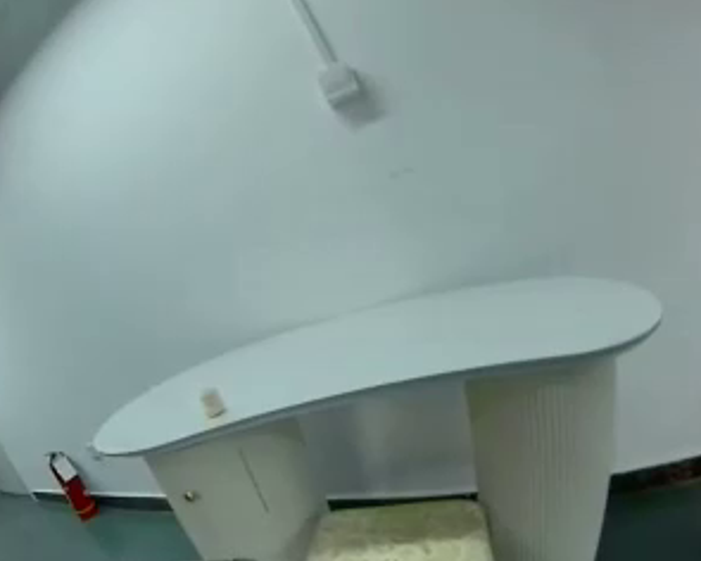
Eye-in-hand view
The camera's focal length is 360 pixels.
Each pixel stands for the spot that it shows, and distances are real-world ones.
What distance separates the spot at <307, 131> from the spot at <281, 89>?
0.139m
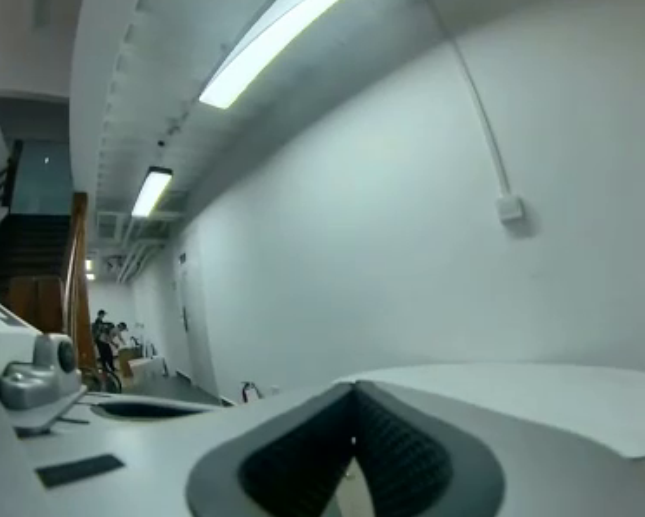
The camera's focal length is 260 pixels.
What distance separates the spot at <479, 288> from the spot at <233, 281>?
1.964m
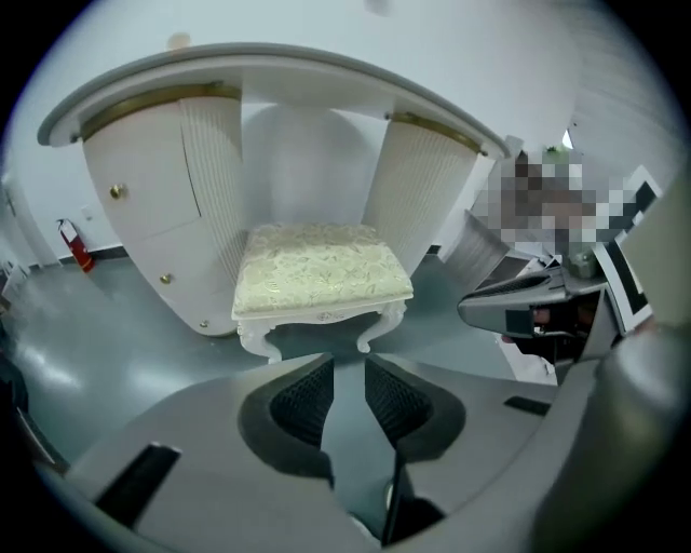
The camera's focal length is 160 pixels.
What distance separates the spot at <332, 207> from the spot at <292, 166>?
0.280m
